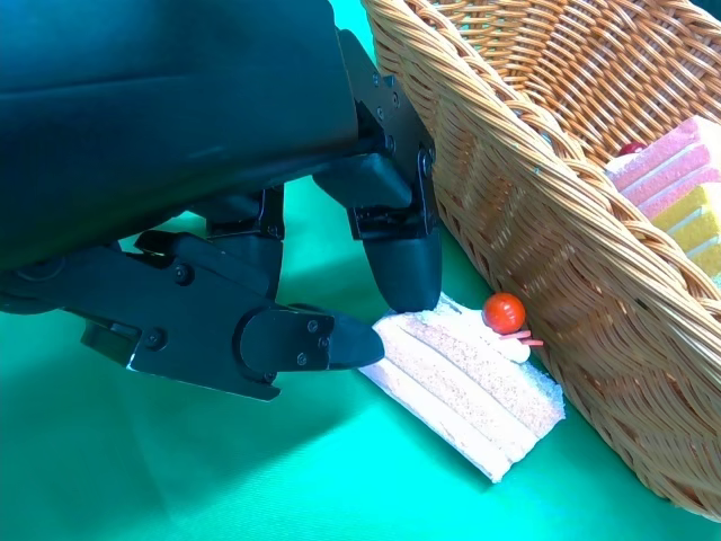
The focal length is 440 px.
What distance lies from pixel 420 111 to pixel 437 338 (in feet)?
0.315

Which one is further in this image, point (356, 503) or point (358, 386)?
point (358, 386)

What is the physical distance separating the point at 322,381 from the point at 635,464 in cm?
12.5

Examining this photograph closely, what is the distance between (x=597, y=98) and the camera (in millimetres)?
277

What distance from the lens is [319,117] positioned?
0.086 meters

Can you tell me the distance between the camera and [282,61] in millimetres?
79

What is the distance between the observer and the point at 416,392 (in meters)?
0.163

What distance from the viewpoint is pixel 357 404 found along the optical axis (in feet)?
0.538

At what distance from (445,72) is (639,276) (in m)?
0.085

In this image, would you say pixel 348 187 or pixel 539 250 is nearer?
pixel 348 187

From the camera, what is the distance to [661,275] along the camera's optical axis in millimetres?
110

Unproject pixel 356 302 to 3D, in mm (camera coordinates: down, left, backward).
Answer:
(13, 5, -188)

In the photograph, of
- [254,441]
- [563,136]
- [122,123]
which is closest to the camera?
[122,123]

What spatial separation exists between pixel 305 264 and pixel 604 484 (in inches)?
5.86

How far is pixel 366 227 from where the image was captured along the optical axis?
0.532ft

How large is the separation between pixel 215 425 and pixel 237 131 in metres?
0.110

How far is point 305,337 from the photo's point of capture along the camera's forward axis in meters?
0.118

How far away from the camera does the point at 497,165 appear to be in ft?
0.493

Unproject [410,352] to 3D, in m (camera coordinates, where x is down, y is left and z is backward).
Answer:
(0.031, -0.016, -0.168)

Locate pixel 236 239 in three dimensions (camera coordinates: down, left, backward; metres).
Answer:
(-0.010, 0.042, -0.139)

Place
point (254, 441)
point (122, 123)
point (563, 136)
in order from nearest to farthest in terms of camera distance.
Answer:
point (122, 123)
point (563, 136)
point (254, 441)

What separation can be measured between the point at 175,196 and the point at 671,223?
6.86 inches

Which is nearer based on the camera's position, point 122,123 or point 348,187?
point 122,123
